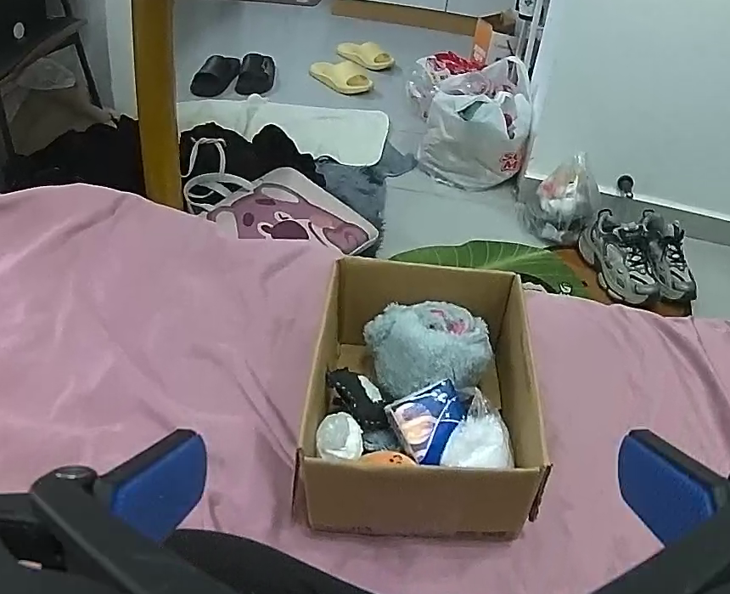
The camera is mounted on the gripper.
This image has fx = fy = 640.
Question: i need the depth for the fluffy grey-blue plush at (428, 346)
Answer: about 45.8 cm

Question: Which object has the greater depth, the white ball at (338, 436) or pixel (706, 462)?
Answer: pixel (706, 462)

Question: Measured from the camera, is the blue-and-white packet at (424, 419) farther than the open cardboard box at (422, 495)?
Answer: yes

Question: When you look at this photo, can you tell me which of the two, pixel (378, 52) or pixel (449, 356), is positioned farther away from the camera that took it?
Answer: pixel (378, 52)

Question: Which has the larger distance to the camera, pixel (449, 112) or pixel (292, 22)?
Answer: pixel (292, 22)

Question: Give the depth of pixel (338, 321) relative to the camera.
Answer: about 51.0 cm

Question: I want to know how far pixel (204, 308) is from the camera.
Answer: about 56.4 cm

